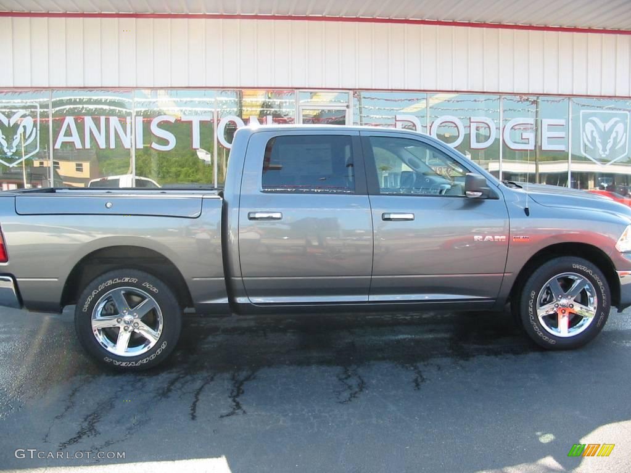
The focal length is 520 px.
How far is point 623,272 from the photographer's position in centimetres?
440

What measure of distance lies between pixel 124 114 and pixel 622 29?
11.2 metres

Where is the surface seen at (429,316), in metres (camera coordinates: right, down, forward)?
(1.25, 0.88, 5.66)

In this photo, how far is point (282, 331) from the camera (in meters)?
5.16

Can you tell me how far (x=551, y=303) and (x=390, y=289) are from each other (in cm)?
142

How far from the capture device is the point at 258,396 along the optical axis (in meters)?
3.71

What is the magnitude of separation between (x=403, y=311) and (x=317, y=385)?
1014mm

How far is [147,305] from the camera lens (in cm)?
408

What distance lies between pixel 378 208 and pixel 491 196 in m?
0.97

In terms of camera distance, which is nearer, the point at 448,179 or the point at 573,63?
the point at 448,179

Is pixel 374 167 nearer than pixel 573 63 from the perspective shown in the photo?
Yes

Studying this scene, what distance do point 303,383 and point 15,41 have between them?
1058 centimetres

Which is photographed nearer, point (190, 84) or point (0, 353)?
point (0, 353)

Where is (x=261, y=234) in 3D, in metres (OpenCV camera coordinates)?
(-0.43, -0.02, 4.06)

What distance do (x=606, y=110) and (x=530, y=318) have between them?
9.80 meters

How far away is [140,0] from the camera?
33.0ft

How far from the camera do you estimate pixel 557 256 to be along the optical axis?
14.7 feet

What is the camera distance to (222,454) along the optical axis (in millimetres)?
2956

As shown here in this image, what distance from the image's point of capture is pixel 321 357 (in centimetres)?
445

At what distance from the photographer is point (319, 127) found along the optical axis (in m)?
4.40

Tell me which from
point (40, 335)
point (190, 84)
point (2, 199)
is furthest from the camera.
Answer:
point (190, 84)

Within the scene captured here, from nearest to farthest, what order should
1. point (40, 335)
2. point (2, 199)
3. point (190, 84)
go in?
point (2, 199)
point (40, 335)
point (190, 84)

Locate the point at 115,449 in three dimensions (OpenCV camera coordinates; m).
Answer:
(-1.17, 1.25, 3.03)
